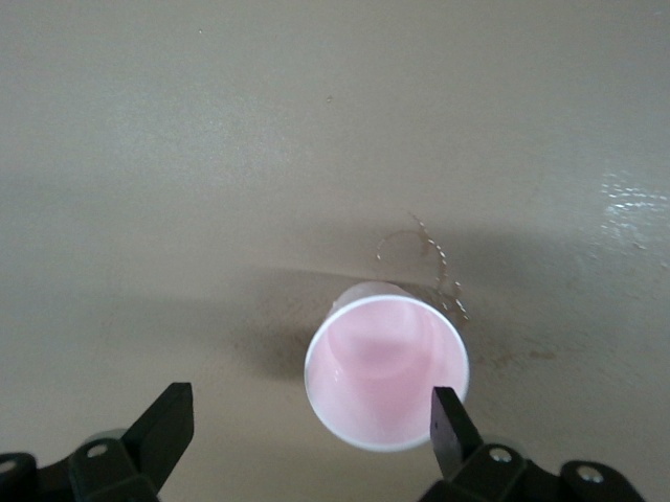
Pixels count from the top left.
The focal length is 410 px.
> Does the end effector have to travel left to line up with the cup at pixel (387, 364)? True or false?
False.
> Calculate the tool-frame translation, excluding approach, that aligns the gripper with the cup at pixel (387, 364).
To line the gripper up with the cup at pixel (387, 364) in its own frame, it should move 4.4 cm right and 2.1 cm down.
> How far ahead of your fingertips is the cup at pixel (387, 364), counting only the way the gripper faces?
The approach-axis offset between the TCP and the cup at pixel (387, 364) is 10.9 cm.
